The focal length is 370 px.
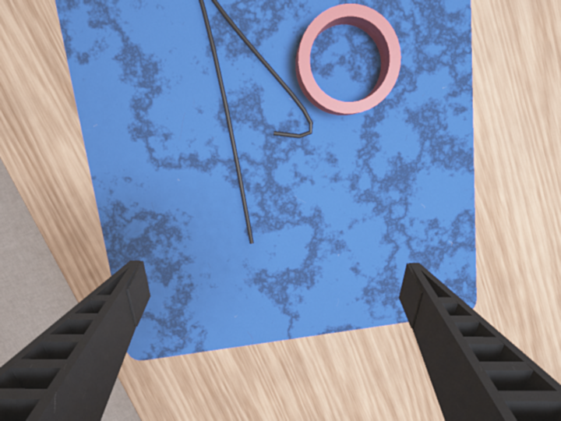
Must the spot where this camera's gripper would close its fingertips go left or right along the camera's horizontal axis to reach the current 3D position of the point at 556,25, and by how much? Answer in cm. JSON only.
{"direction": "right", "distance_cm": 28.3}

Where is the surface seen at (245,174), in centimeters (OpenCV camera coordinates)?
(-3.6, -3.7, 37.7)

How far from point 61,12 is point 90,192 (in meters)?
0.17

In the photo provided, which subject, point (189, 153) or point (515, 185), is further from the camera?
point (515, 185)

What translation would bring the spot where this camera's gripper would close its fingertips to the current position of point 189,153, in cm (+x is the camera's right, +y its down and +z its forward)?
(-8.9, -8.3, 22.5)

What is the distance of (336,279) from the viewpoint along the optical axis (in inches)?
15.89

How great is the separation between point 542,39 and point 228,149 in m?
0.34

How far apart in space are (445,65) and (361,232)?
19.0cm

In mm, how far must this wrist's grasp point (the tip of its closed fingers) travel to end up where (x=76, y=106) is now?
312

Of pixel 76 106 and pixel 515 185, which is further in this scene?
pixel 515 185

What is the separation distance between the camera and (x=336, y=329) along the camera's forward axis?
41.4 centimetres

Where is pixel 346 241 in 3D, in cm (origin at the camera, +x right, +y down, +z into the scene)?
(7.1, 3.3, 39.7)

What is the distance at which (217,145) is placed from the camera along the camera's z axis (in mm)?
370

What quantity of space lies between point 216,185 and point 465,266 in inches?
11.34

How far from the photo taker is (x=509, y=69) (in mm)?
380

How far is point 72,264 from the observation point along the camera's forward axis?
1.245 ft

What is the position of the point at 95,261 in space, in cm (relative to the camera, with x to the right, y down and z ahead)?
(-19.1, 5.3, 38.1)

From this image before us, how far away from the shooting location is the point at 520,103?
387 millimetres

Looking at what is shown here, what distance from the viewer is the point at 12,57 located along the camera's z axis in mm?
343

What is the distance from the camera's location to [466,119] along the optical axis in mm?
385

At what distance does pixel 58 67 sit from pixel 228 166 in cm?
18.3

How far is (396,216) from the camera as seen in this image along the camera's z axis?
0.40 m

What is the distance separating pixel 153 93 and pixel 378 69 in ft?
0.73

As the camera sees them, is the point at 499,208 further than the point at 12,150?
Yes
